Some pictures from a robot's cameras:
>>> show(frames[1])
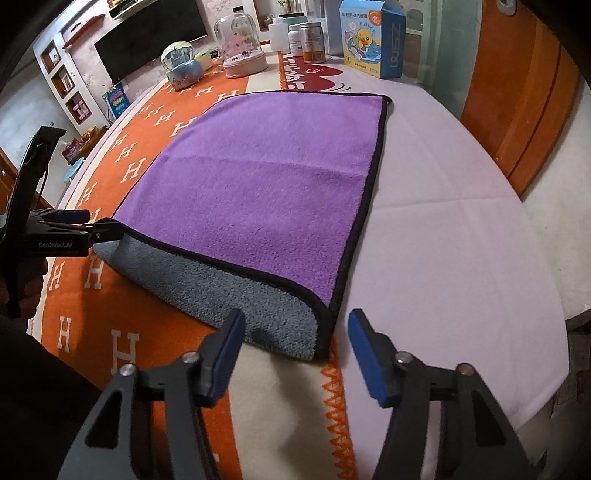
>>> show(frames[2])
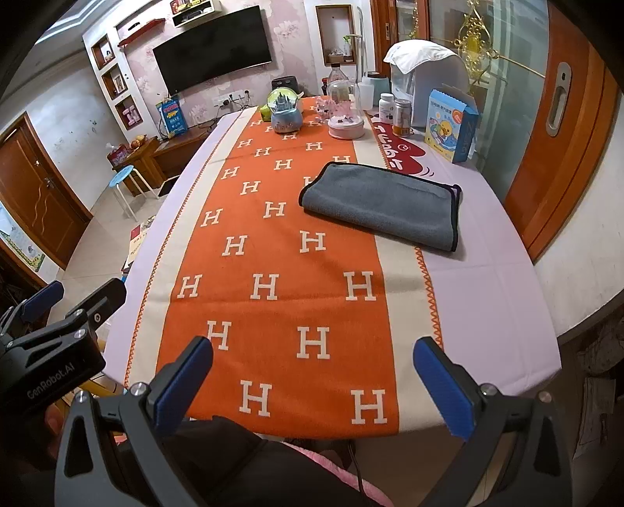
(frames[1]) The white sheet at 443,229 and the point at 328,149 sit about fourteen centimetres from each other.
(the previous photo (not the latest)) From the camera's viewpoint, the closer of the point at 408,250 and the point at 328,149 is the point at 408,250.
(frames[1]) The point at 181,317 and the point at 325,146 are twenty-one centimetres apart.
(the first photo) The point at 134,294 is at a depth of seventeen centimetres.
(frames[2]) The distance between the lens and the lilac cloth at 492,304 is thirty centimetres.
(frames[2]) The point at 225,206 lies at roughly fifty-one centimetres from the camera.
